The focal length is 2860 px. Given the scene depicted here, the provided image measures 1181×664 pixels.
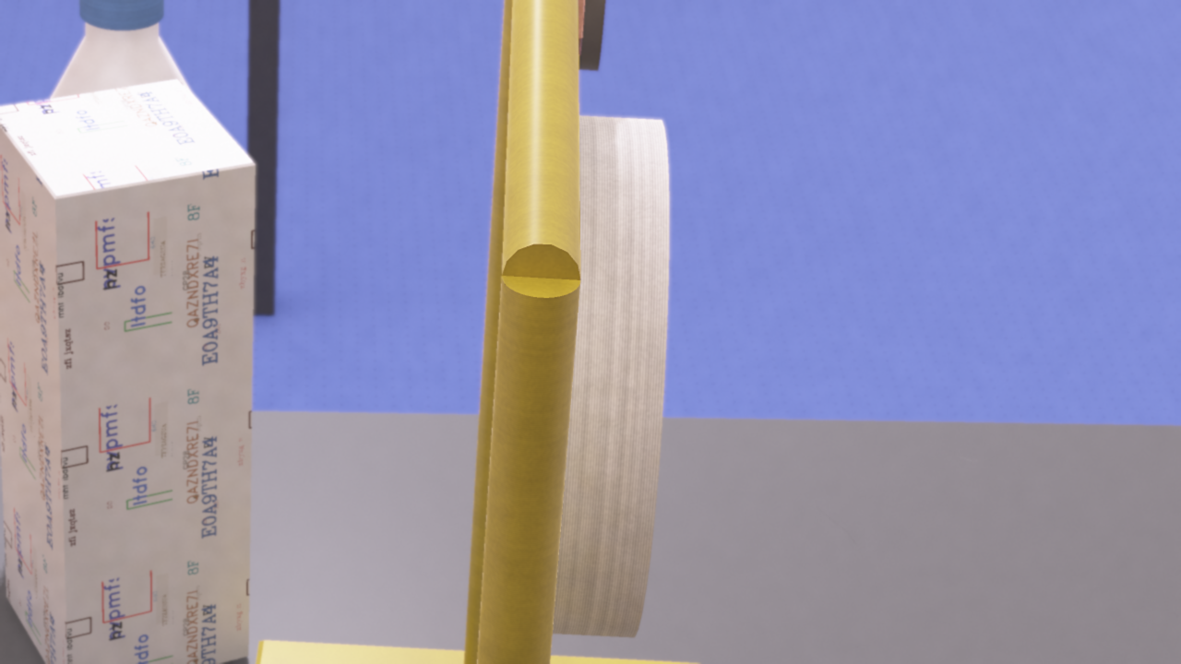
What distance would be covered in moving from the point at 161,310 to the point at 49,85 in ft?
8.840

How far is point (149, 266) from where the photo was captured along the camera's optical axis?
3.050 feet

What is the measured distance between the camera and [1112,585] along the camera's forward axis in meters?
1.110

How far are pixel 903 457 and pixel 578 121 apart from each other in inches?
26.37

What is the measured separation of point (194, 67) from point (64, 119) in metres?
2.723

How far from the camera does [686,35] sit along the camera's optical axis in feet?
12.569

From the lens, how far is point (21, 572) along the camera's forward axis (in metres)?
1.024

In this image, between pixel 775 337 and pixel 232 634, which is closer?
pixel 232 634

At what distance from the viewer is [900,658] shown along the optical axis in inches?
41.67

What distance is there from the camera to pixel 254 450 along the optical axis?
1.149m

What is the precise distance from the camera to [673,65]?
12.294 ft

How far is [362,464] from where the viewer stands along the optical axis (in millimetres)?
1145

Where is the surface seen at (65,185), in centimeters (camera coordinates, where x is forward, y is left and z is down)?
(90.7, 16.6, -4.6)

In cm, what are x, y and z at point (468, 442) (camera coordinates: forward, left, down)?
(116.5, 5.0, 4.5)

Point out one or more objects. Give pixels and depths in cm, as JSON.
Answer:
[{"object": "box", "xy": [126, 376], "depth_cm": 94.6}]

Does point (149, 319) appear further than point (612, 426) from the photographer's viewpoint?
Yes

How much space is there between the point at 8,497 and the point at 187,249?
0.144m

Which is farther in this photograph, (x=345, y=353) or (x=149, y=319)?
(x=345, y=353)
